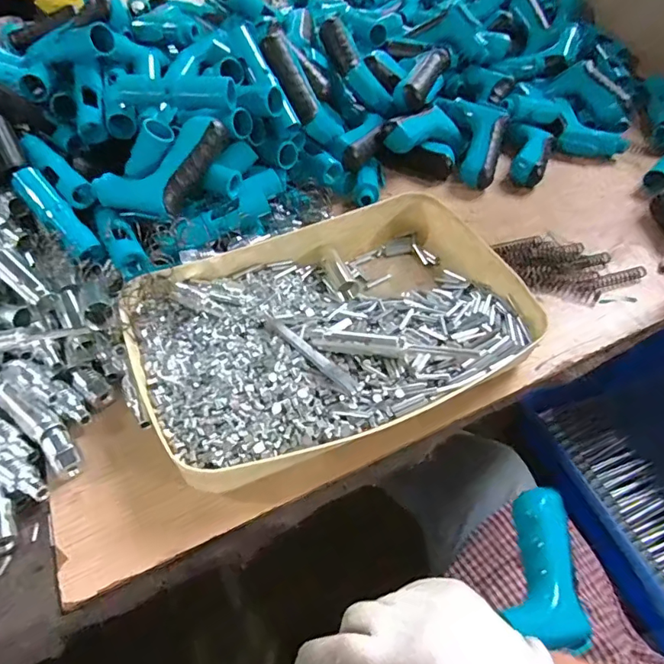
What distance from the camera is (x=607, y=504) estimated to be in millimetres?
628

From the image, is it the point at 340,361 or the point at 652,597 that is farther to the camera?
the point at 652,597

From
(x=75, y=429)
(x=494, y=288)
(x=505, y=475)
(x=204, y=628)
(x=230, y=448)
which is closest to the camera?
(x=230, y=448)

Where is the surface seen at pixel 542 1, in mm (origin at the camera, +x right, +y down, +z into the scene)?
(349, -549, 805)

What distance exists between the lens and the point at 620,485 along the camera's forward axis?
649 mm

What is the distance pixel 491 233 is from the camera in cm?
55.1

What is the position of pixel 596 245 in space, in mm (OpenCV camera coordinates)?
(298, -98, 547)

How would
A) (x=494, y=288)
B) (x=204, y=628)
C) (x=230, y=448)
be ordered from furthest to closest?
(x=204, y=628) > (x=494, y=288) > (x=230, y=448)

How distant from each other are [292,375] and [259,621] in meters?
0.63

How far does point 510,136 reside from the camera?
69.0 centimetres

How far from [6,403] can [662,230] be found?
68.7cm

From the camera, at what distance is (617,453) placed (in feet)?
2.23

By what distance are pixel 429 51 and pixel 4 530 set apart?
0.70 m

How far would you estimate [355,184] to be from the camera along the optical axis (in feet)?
1.96

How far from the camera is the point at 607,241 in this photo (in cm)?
55.0

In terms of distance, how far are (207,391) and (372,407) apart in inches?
4.92

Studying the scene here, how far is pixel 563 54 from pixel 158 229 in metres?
0.67

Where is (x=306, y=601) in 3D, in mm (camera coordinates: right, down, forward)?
(-42, 443, 797)

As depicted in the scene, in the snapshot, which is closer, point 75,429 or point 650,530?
point 75,429

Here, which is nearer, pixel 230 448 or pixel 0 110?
pixel 230 448

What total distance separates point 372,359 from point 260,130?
31.8cm

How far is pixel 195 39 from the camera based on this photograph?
0.60 m

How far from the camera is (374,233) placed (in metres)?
0.53
